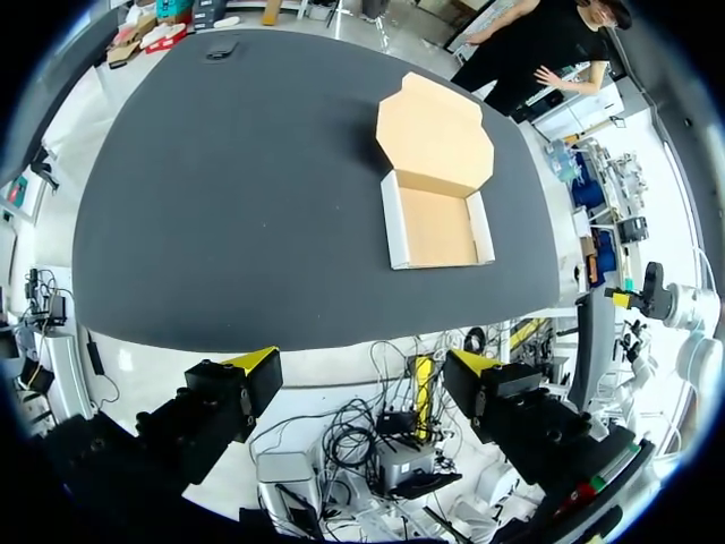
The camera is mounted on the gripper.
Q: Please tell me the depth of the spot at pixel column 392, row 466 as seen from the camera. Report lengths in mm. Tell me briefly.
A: It's roughly 736 mm from the lens.
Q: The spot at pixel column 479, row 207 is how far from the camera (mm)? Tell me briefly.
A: 407 mm from the camera.
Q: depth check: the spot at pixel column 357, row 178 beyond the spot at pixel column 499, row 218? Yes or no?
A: No
